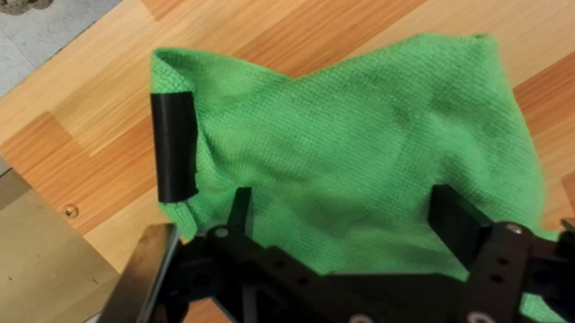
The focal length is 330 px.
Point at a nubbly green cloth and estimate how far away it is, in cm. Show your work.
Location: (341, 135)
Opposite edges: (196, 170), (535, 151)
Apparent size = sqrt((535 - 196)^2 + (170 - 151)^2) = 340 px
True size: about 15.2 cm
Distance = focal length * true size / apparent size = 330 * 15.2 / 340 = 14.8 cm
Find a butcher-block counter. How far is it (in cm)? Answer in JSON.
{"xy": [103, 94], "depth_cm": 16.4}
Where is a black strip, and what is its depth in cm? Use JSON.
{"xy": [175, 148], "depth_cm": 14.8}
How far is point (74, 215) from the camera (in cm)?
18.5
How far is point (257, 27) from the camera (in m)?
0.15
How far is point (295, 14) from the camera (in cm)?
15.1
